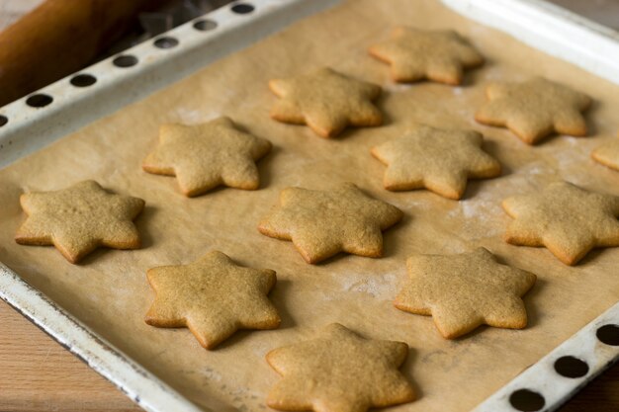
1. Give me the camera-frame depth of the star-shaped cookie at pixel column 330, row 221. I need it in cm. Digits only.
68.2
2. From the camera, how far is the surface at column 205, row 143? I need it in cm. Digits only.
72.9
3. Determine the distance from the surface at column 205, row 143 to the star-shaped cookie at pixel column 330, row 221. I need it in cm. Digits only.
8.9
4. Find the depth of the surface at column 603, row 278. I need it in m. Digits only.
0.664
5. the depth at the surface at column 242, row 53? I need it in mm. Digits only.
799
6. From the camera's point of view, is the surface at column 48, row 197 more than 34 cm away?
Yes
